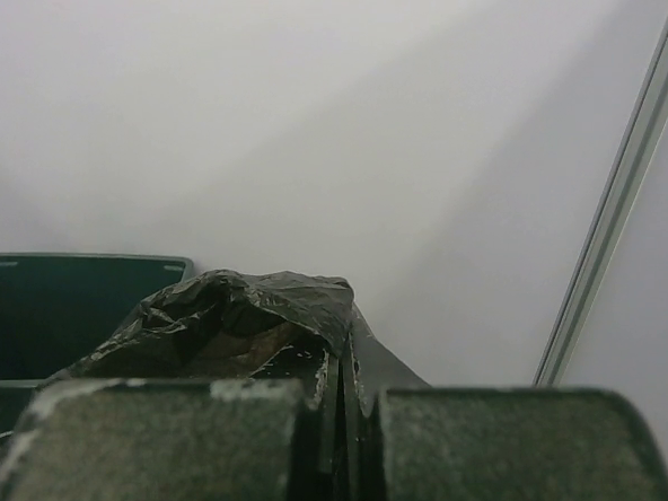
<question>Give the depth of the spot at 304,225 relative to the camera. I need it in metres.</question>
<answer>Approx. 0.688 metres</answer>
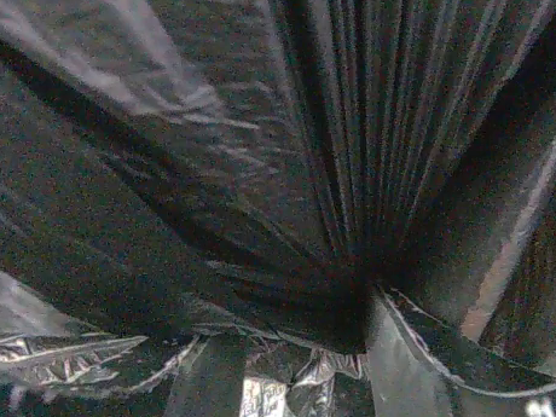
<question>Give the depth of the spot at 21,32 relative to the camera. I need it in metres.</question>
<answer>Approx. 0.080 metres</answer>
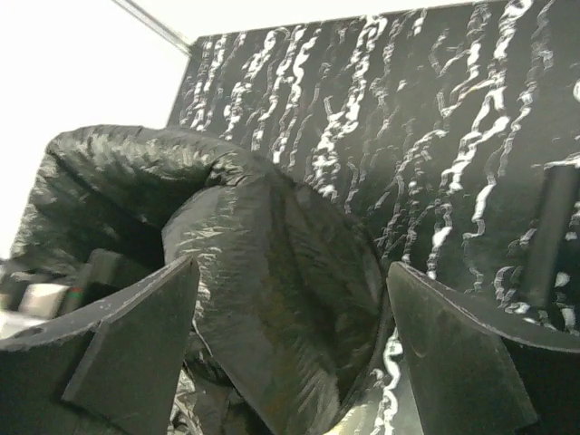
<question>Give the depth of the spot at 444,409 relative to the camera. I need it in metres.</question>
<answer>Approx. 0.094 metres</answer>
